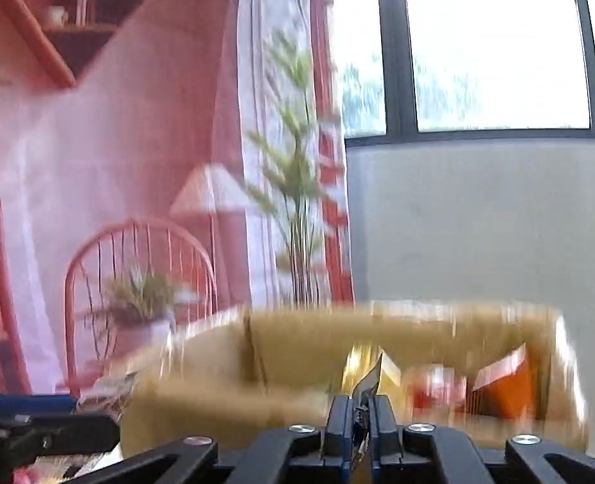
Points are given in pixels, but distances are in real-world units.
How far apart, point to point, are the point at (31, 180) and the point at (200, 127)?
roughly 0.46 m
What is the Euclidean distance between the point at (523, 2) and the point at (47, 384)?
roughly 1.99 m
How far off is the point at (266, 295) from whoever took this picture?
roughly 1.36 m
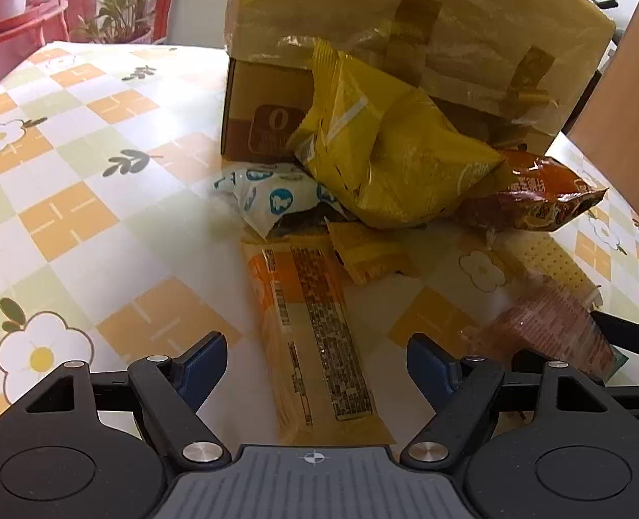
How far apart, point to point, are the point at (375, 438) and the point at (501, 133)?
roughly 0.26 m
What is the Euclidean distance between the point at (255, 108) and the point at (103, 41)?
roughly 1.05 m
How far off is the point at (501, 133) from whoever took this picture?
roughly 0.28 m
